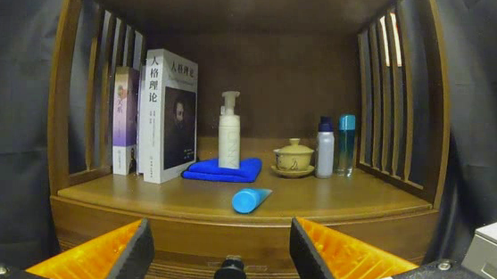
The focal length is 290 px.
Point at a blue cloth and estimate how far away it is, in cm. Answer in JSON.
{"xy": [202, 170], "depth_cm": 51.1}
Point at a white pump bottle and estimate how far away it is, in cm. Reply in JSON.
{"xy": [230, 121], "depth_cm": 55.9}
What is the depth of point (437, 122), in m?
0.296
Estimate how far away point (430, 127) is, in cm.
30.8
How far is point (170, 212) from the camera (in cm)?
32.2
